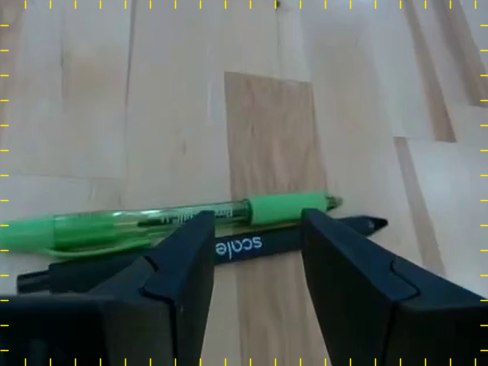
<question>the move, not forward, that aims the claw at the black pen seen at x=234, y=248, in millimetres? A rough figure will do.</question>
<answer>Left by 7 mm, down by 23 mm</answer>
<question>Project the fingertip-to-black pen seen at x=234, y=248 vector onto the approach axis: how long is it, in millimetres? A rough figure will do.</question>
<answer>24 mm</answer>
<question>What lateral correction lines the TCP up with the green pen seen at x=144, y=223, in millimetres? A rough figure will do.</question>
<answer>Left by 40 mm</answer>
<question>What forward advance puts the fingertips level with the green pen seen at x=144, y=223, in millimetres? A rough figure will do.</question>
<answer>24 mm</answer>
